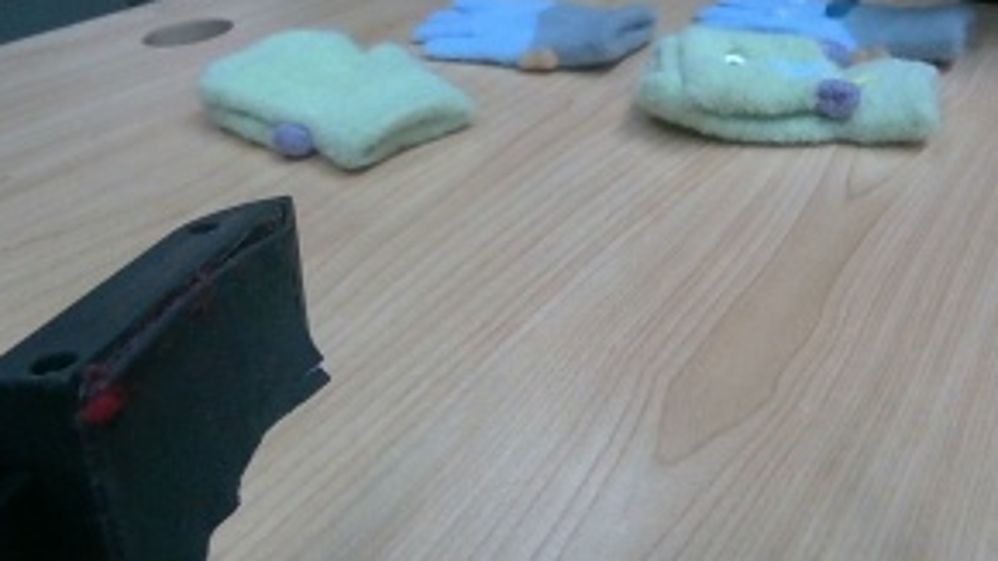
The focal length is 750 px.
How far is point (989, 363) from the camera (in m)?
0.184
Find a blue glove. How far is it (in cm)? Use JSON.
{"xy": [514, 29], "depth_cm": 38.5}
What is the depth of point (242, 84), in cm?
30.8
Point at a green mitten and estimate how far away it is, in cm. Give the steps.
Position in the image: (311, 94)
Opposite edges: (205, 74), (466, 123)
Span in the image = √((466 - 205)² + (123 - 74)²) = 266 px
Real span ≈ 11.4 cm
Depth = focal length · real span / span in the image = 750 · 11.4 / 266 = 32.1 cm
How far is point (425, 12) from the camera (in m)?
0.450
